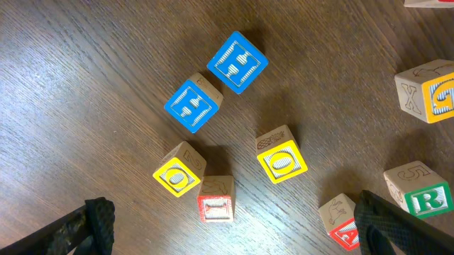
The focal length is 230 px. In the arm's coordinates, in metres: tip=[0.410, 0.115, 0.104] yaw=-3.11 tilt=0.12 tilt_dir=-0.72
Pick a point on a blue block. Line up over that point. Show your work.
Blue block: pixel (191, 107)
Where the gripper would land: (237, 119)
Error right in the image ≈ -0.032 m
Error up in the image ≈ 0.019 m
Image right, in the arm's axes = (cos(yaw), sin(yaw)) = (cos(-3.11), sin(-3.11)) = (-1.000, -0.032)
Image up, in the arm's axes = (-sin(yaw), cos(yaw)) = (0.032, -1.000)
Move = error right * image right + error up * image up = -0.032 * (-1.000, -0.032) + 0.019 * (0.032, -1.000) = (0.033, -0.018) m
Target = tip + move = (0.410, 0.115) + (0.033, -0.018) = (0.443, 0.097) m
Distance to move = sqrt(0.033^2 + (-0.018)^2) = 0.038 m
Already lined up (within 0.02 m)? 0.038 >= 0.02, so no
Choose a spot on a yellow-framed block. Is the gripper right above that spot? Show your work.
Yellow-framed block: pixel (281, 155)
Where the gripper would land: (237, 119)
Error right in the image ≈ 0.034 m
Error up in the image ≈ -0.017 m
Image right, in the arm's axes = (cos(yaw), sin(yaw)) = (cos(-3.11), sin(-3.11)) = (-1.000, -0.032)
Image up, in the arm's axes = (-sin(yaw), cos(yaw)) = (0.032, -1.000)
Move = error right * image right + error up * image up = 0.034 * (-1.000, -0.032) + (-0.017) * (0.032, -1.000) = (-0.035, 0.016) m
Target = tip + move = (0.410, 0.115) + (-0.035, 0.016) = (0.375, 0.131) m
Distance to move = sqrt((-0.035)^2 + 0.016^2) = 0.038 m
Lined up (within 0.02 m)? 0.038 >= 0.02, so no
